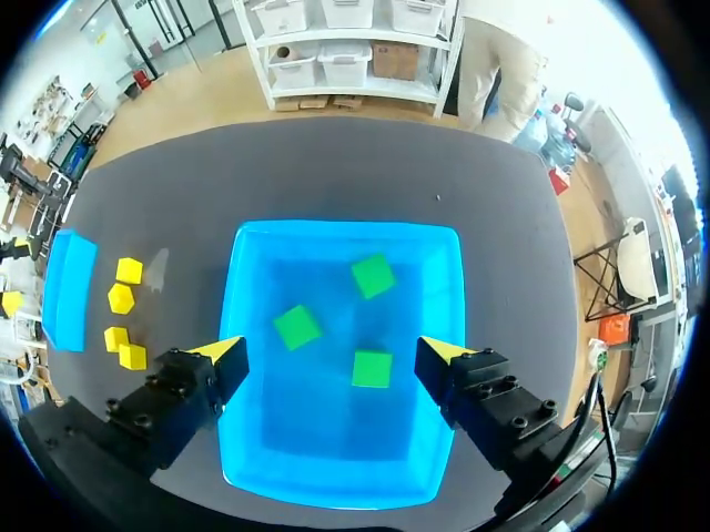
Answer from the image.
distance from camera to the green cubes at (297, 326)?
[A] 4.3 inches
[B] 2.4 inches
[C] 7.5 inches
[C]
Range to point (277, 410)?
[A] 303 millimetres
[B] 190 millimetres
[B]
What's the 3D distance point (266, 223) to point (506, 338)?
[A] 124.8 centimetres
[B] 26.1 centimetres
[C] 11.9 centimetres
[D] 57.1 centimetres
[B]
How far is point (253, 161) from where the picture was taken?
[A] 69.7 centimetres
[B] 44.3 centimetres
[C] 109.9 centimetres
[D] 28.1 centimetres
[D]
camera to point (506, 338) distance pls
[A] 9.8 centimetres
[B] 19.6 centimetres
[B]
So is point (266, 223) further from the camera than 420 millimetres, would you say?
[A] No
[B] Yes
[A]
